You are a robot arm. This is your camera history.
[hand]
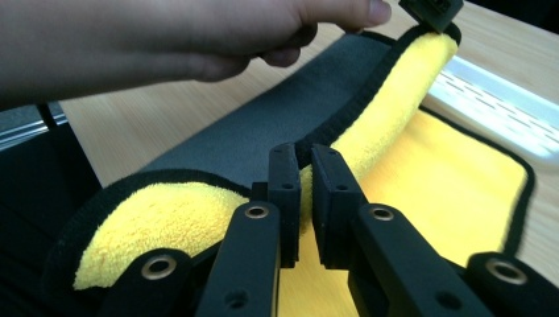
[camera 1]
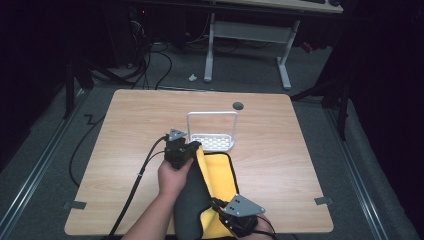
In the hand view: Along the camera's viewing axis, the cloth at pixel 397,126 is 171 millimetres out.
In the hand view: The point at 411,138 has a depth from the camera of 252 millimetres.
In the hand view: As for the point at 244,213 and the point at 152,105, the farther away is the point at 152,105.
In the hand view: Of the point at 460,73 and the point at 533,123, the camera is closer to the point at 533,123.
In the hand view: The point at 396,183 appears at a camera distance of 218 millimetres.
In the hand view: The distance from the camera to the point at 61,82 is 130 millimetres.
